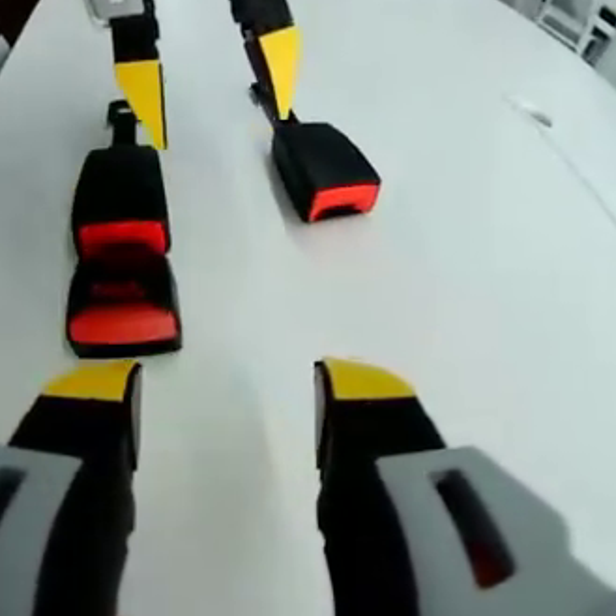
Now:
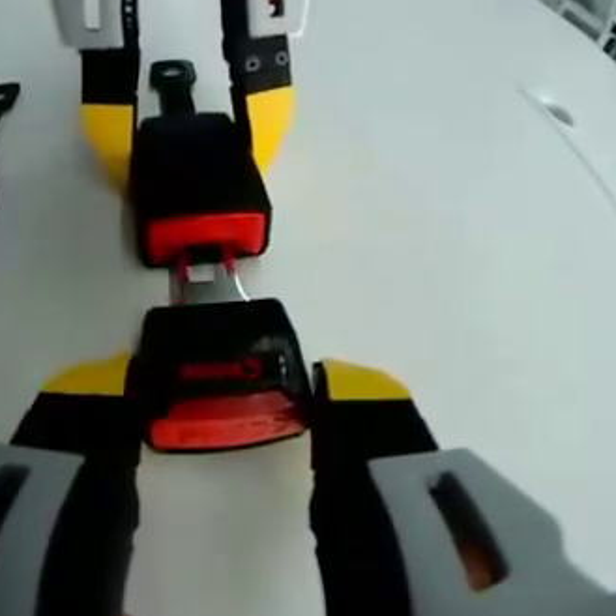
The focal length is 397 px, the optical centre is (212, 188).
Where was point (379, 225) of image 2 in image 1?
[423, 192]
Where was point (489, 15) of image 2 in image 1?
[478, 34]
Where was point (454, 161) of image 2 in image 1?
[463, 152]
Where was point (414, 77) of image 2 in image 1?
[428, 92]
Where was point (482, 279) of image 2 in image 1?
[491, 225]
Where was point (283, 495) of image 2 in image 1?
[408, 349]
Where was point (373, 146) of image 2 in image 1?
[410, 143]
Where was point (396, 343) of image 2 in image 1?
[447, 260]
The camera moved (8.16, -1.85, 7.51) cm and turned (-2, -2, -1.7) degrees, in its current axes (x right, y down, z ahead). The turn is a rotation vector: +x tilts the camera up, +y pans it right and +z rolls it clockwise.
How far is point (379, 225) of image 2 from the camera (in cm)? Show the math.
Same point in image 1: (423, 192)
Lens distortion: too large to triangulate
Estimated depth ~ 17.4 cm
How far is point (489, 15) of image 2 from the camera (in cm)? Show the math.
Same point in image 1: (478, 34)
Lens distortion: too large to triangulate
Estimated depth ~ 44.8 cm
